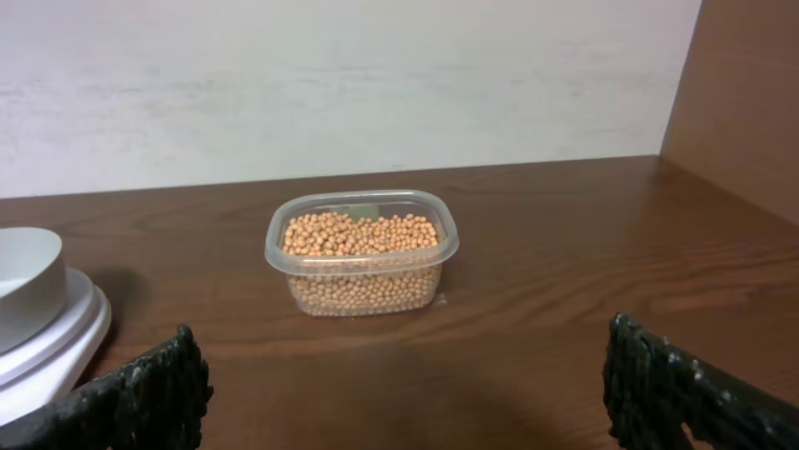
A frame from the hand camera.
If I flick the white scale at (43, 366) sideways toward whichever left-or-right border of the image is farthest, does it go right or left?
right

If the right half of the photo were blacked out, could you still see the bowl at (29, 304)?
yes

